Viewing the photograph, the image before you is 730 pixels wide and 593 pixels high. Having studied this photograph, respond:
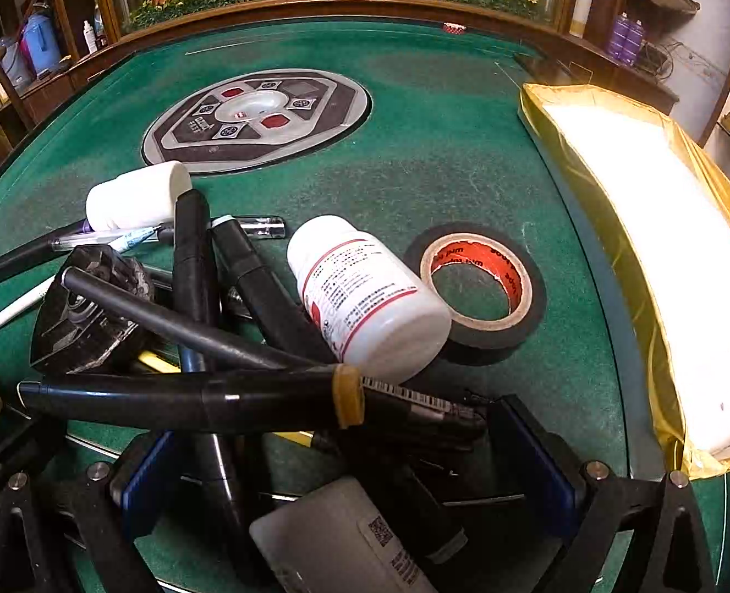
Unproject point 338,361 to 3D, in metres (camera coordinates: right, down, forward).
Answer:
(-0.008, 0.019, 0.095)

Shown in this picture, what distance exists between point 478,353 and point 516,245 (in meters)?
0.055

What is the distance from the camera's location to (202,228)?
0.116 metres

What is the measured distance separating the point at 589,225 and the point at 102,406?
0.719ft

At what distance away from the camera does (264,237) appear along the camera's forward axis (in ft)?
0.506

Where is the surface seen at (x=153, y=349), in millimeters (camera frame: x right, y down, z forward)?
(-81, 21, 112)

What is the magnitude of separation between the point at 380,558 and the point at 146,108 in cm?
39.8

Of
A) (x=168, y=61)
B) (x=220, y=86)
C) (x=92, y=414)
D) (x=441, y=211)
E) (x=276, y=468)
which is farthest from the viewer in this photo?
(x=168, y=61)

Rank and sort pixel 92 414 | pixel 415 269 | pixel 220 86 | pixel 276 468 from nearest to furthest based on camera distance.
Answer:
pixel 92 414, pixel 276 468, pixel 415 269, pixel 220 86

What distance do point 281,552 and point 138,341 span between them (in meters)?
0.085

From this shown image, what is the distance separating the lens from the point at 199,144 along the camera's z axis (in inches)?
8.07

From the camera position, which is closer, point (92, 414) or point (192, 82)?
point (92, 414)

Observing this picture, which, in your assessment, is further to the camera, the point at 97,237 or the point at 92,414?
the point at 97,237

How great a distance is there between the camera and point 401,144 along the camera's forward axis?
205mm

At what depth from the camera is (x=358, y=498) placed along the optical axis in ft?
0.237

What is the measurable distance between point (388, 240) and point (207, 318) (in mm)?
91

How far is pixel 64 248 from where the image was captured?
137 millimetres

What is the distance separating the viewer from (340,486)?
0.073m

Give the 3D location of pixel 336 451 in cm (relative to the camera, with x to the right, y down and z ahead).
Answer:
(-0.8, 4.8, 9.6)

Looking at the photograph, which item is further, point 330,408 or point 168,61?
point 168,61

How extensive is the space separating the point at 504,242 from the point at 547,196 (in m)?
0.082

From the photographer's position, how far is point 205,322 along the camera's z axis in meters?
0.095

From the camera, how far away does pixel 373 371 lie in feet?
0.306
